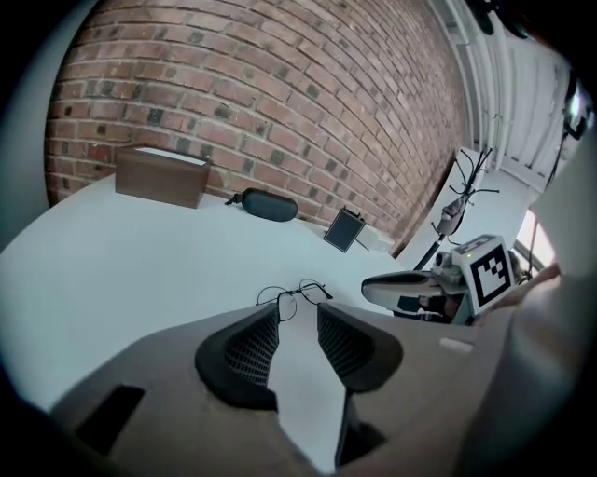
Let me know the depth of point (411, 136). (in m) No need to be exact. Answer: 0.54 m
How far from the camera would you say point (290, 218) is? (in m) No need to be exact. Answer: 0.42 m
Find the distance between point (342, 152) and the camera. (in m) No need to be exact. Answer: 0.47 m
